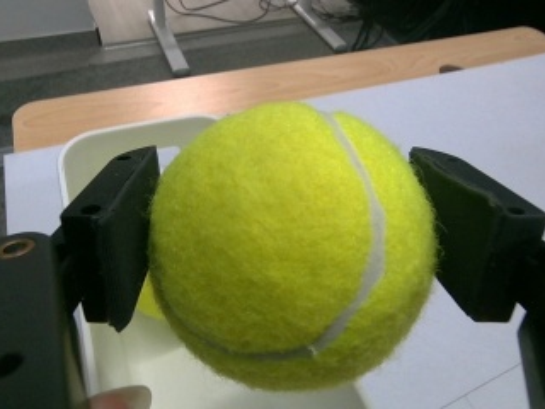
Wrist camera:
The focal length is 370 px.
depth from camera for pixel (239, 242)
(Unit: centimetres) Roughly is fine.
7
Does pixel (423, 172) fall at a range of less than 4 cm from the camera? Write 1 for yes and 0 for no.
0
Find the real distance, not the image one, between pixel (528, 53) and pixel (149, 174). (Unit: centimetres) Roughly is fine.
70
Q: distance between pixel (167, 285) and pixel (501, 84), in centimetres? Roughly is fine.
54
